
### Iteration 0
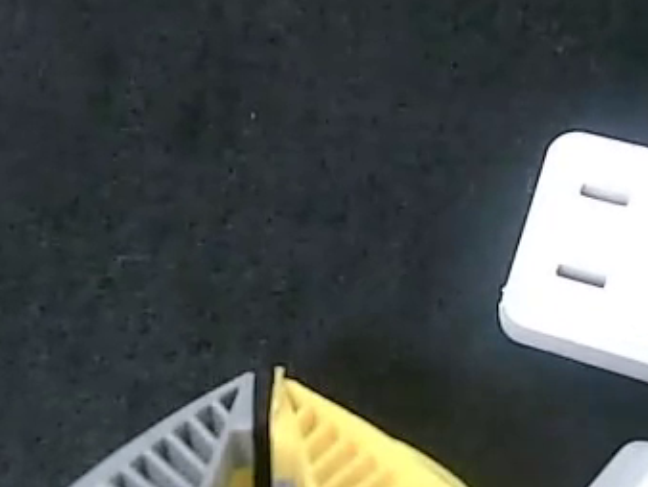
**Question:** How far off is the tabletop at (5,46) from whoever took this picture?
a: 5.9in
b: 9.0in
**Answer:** a


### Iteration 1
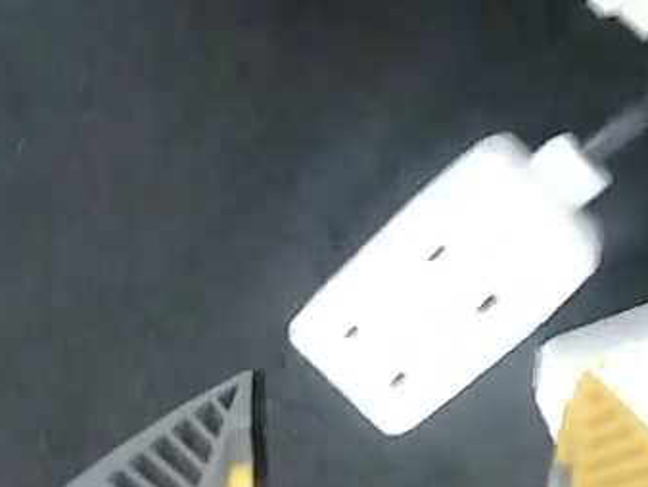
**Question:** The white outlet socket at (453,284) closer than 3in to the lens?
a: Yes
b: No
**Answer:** b

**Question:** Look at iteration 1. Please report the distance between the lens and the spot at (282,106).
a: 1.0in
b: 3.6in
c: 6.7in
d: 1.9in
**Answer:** c


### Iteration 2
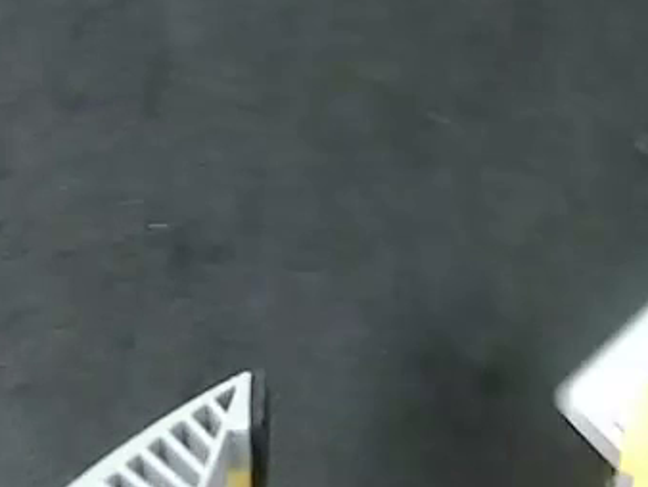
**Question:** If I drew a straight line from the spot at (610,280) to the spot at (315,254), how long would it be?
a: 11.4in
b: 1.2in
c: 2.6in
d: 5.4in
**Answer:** c


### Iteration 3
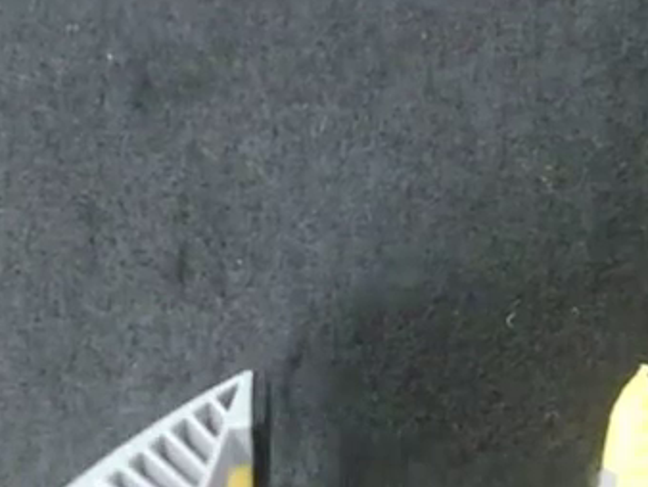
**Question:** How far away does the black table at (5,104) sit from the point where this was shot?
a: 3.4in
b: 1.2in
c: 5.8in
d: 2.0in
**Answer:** c

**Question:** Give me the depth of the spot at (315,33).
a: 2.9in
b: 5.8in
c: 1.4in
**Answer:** b


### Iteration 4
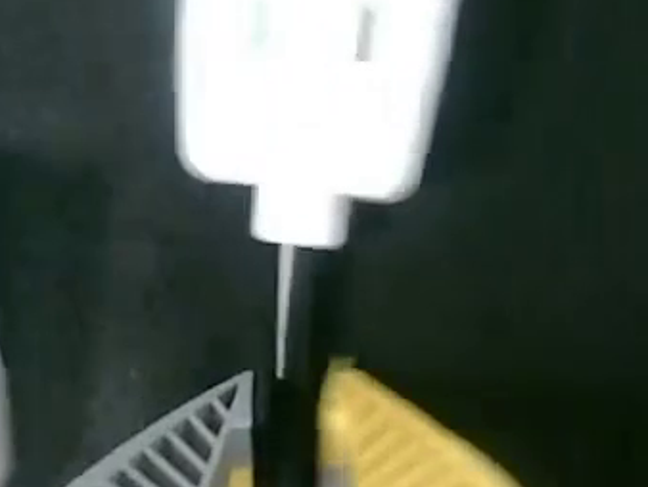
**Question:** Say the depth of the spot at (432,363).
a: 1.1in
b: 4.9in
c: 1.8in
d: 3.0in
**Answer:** b

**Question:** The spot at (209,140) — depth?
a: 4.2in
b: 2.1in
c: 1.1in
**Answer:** a

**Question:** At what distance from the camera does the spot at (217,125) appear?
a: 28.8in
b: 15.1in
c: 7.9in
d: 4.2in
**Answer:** d

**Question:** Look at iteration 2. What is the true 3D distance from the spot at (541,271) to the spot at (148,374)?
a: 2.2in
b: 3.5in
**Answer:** b

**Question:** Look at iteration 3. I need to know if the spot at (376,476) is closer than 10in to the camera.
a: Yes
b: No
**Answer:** a


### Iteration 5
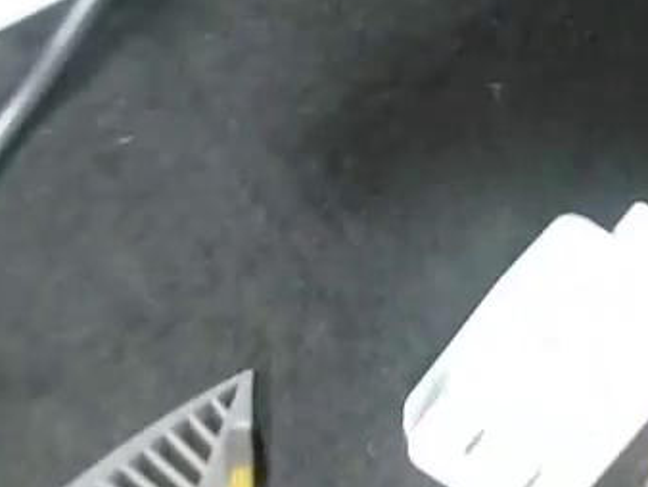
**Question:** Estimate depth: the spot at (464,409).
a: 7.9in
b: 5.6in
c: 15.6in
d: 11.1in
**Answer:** b

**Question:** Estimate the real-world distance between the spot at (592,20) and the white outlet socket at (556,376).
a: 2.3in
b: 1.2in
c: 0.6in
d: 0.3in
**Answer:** a

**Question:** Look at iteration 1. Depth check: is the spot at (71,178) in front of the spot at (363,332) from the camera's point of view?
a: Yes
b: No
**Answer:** b

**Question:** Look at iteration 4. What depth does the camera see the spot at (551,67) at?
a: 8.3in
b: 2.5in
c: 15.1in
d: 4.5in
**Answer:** d

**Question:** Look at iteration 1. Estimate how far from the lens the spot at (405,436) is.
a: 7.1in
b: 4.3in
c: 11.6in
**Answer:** a

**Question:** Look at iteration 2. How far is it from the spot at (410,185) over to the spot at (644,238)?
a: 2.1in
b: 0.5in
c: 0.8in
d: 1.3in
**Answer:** a

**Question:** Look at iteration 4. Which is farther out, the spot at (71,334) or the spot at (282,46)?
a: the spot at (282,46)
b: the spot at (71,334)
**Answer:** b

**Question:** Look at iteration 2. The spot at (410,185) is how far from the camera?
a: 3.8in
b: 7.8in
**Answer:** b

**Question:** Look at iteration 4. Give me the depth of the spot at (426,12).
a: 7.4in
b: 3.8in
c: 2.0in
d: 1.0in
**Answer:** b

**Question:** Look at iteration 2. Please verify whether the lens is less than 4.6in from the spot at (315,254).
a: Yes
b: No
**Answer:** b

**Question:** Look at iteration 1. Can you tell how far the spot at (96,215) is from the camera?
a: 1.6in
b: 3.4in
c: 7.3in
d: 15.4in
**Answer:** c

